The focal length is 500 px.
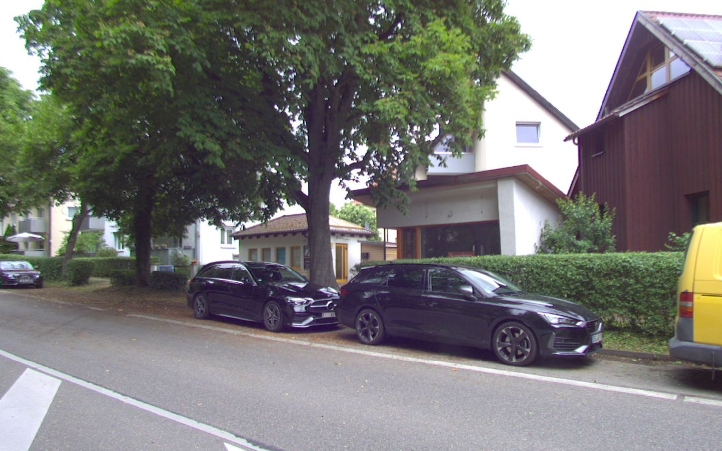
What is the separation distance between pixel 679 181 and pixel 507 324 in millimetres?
10849

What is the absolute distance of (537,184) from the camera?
15.9m

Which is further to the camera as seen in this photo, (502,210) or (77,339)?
(502,210)

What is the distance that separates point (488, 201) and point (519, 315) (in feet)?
31.3

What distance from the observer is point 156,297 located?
18.5m

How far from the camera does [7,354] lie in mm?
7492

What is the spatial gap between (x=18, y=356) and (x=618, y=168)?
51.6ft

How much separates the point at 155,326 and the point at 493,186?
34.3ft

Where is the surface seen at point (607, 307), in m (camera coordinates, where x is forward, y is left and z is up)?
(8.74, -4.36, -1.42)

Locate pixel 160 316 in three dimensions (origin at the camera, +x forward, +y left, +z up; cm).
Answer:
(1275, 518, -230)

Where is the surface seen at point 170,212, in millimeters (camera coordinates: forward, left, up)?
(23589, 9030, 597)

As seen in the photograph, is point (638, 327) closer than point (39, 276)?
Yes

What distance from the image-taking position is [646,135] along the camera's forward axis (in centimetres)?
1514

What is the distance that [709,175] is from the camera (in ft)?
44.4

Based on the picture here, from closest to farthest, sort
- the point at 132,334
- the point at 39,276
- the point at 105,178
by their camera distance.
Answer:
1. the point at 132,334
2. the point at 105,178
3. the point at 39,276

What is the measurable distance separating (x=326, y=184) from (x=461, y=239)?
402 inches

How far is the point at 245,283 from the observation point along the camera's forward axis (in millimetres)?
10699

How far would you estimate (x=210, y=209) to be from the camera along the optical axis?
21.2 metres

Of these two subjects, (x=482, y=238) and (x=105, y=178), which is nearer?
(x=105, y=178)

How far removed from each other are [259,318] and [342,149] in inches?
189

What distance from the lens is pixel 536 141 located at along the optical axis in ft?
101

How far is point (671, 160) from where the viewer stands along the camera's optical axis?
15055 mm

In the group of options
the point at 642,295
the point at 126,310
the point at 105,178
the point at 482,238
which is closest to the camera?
the point at 642,295
